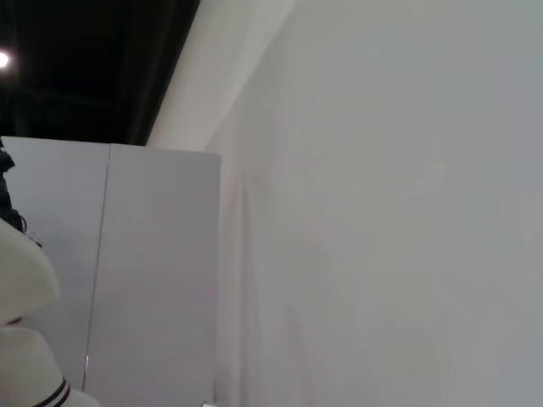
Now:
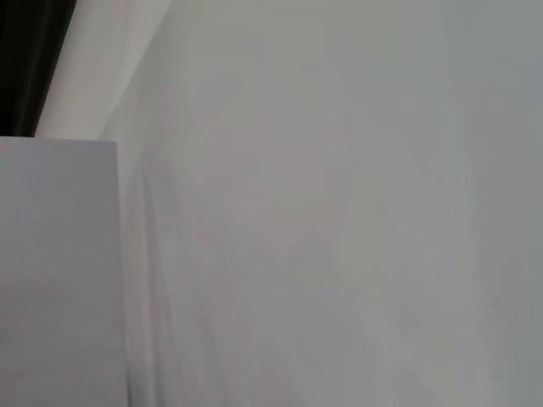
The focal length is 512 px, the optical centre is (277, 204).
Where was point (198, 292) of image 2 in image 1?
[290, 308]
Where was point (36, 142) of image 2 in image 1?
[149, 152]
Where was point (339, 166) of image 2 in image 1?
[450, 190]
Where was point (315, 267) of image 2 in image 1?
[416, 295]
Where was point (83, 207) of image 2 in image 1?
[186, 215]
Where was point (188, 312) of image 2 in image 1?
[279, 326]
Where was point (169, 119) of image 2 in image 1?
[272, 135]
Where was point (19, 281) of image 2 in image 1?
[125, 280]
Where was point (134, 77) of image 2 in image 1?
[241, 93]
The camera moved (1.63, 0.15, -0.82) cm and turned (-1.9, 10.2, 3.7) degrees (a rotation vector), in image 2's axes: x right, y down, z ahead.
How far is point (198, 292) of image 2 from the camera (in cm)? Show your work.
Match in image 1: (290, 308)
Lens distortion: small
With the camera's turn undone = (290, 308) rotated by (1.9, -10.2, -3.7) degrees = (205, 293)
Shift in x = 205 − 198 = 7 px, too small to triangulate
Depth ≈ 121.5 cm
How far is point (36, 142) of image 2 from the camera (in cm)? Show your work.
Match in image 1: (149, 152)
Lens distortion: small
With the camera's turn undone = (149, 152) rotated by (1.9, -10.2, -3.7) degrees = (42, 143)
Shift in x = 42 − 36 = 6 px, too small to triangulate
Depth ≈ 165.7 cm
